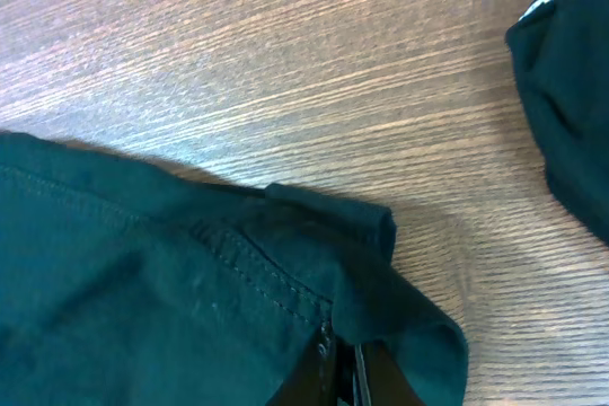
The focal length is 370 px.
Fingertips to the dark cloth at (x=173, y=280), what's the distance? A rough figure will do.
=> 4 inches
